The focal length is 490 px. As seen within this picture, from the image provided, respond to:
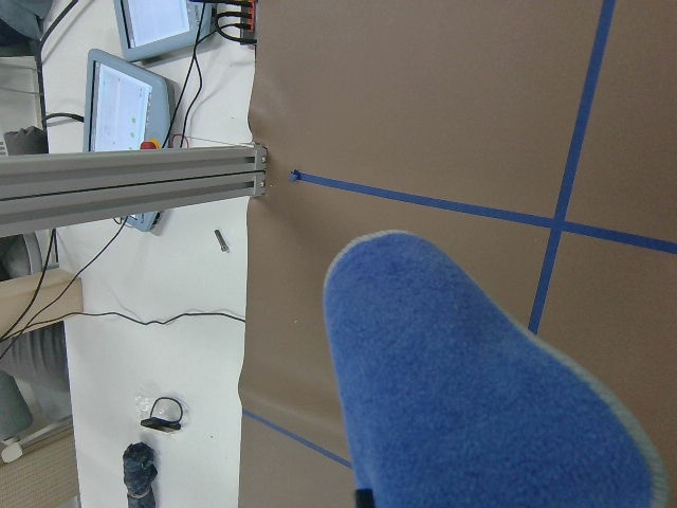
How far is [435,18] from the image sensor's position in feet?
1.668

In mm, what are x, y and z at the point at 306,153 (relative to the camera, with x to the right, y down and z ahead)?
(-43, -126, 626)

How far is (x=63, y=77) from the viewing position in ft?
3.375

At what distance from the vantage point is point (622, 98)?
0.438m

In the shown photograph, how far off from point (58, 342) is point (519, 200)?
1.317m

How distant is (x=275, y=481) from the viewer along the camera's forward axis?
792 mm

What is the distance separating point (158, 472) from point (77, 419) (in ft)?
1.062

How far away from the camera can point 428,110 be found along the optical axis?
532 millimetres

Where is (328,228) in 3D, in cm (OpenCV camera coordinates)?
(-1.5, -3.2, 63.4)

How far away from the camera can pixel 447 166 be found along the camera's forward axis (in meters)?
0.535

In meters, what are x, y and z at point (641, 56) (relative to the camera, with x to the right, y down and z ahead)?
(0.263, -0.171, 0.424)

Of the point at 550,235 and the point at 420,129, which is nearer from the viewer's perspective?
the point at 550,235

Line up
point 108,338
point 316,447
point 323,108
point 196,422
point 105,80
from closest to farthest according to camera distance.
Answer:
point 323,108
point 316,447
point 105,80
point 196,422
point 108,338

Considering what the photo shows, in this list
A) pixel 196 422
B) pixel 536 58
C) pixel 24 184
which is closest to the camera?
pixel 24 184

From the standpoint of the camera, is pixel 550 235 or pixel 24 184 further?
pixel 550 235

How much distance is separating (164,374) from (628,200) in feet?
3.129

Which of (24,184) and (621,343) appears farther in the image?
(621,343)

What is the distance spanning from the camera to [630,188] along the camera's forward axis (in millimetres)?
450

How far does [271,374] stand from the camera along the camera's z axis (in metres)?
0.746

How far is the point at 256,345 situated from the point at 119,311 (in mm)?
521

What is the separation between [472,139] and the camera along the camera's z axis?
0.515 metres

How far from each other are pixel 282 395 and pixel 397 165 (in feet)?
1.291

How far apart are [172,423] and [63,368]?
1.638 ft
